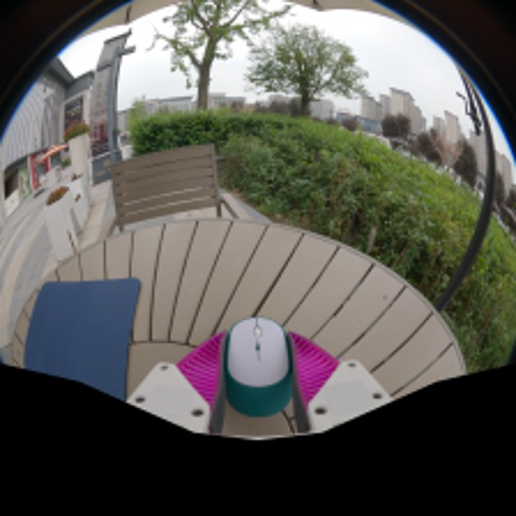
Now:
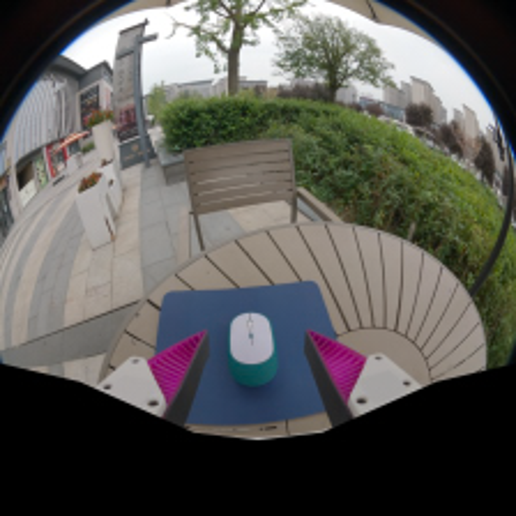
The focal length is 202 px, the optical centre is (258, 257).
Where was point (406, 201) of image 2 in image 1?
[366, 205]
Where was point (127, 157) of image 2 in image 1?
[99, 173]
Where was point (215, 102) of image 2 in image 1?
[178, 117]
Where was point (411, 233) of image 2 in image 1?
[371, 239]
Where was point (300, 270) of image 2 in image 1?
[139, 266]
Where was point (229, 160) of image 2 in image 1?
[152, 169]
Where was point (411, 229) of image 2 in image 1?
[371, 234]
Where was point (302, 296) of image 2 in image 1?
[123, 291]
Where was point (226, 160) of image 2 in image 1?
[150, 169]
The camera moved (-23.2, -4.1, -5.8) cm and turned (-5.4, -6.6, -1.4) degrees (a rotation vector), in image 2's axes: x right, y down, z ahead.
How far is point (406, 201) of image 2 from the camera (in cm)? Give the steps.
In image 1: (366, 205)
Lens distortion: too large to triangulate
Depth by eye ~ 129.4 cm
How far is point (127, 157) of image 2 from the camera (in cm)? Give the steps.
In image 1: (99, 173)
Lens distortion: too large to triangulate
Depth by eye ~ 340.4 cm
